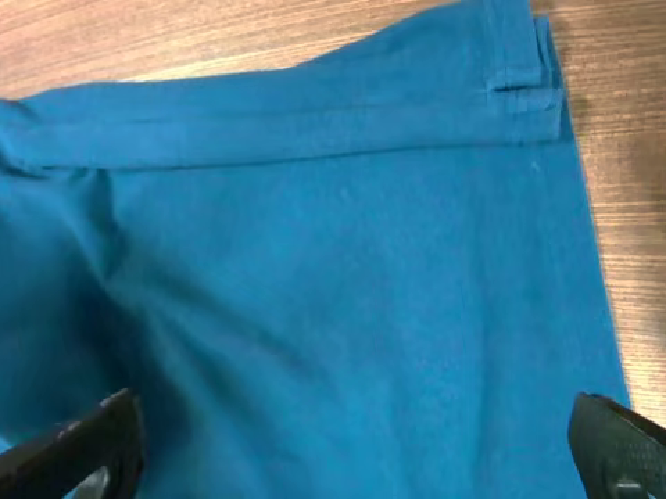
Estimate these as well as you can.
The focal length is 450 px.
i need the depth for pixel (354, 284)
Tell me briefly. About 275 mm from the camera.
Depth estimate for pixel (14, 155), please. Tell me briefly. It's about 371 mm away.
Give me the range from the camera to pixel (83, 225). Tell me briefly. Its depth is about 350 mm.
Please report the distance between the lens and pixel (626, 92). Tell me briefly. 212 mm, roughly.
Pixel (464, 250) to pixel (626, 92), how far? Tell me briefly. The distance is about 113 mm.
